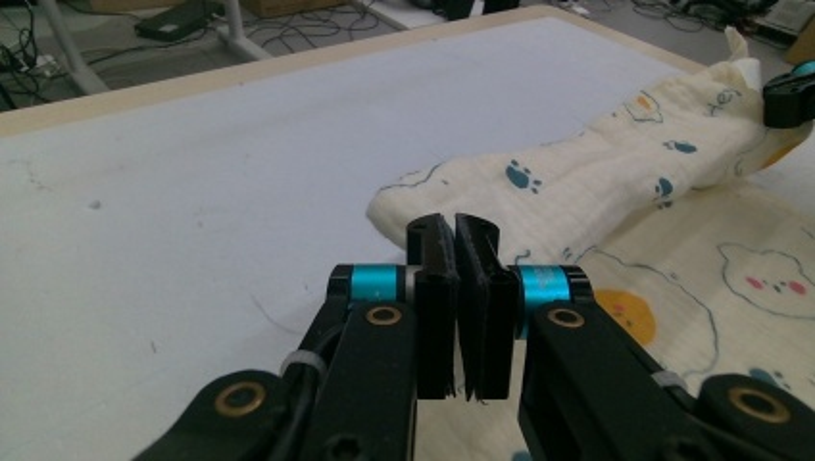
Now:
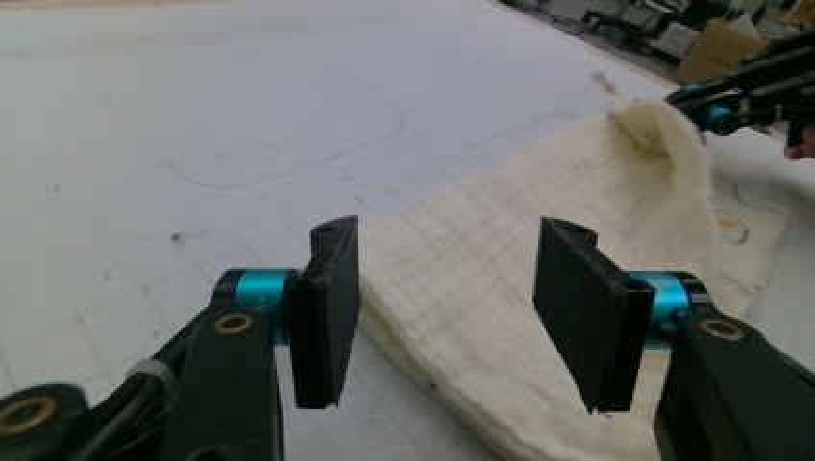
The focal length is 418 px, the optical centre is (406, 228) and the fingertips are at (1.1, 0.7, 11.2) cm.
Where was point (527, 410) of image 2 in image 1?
out of view
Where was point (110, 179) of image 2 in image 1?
[202, 331]
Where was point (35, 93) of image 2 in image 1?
[133, 218]
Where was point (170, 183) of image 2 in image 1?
[260, 332]
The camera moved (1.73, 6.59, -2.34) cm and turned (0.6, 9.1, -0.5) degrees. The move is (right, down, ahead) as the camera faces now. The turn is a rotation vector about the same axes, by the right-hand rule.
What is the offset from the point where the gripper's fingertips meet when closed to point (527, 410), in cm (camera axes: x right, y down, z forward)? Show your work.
Match in image 1: out of view, so can't triangulate
Depth by eye ≈ 14.6 cm
Right of the camera = (x - centre x) * depth / focal length = (527 - 406) * 14.6 / 418 = 4.2 cm
Down from the camera = (y - centre y) * depth / focal length = (410 - 228) * 14.6 / 418 = 6.4 cm
From the fingertips = (right, down, depth) - fingertips = (4.2, 6.4, 14.6) - (1.1, 0.7, 11.2) = (3.1, 5.7, 3.4) cm
Between the fingers? no
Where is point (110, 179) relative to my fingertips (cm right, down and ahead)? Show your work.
Match in image 1: (202, 331)
Lens distortion: small
Corrected for the turn = (202, 331) rotated by (-0.6, -9.1, 0.5) degrees = (110, 344)
Shift in y = 344 - 179 = 165 px
Pixels from centre = 344 - 228 = 116 px
Depth = (focal length * move down - pixels from centre * move ahead) / shift = (418 * 6.59 - 116 * (-2.34)) / 165 = (2754.62 - (-271.44)) / 165 = 3026.06 / 165 = 18.3 cm
Right of the camera ≈ -13.1 cm
Down from the camera ≈ -2.2 cm
From the fingertips = (right, down, depth) - fingertips = (-13.1, -2.2, 18.3) - (1.1, 0.7, 11.2) = (-14.2, -2.9, 7.1) cm
Between the fingers? no
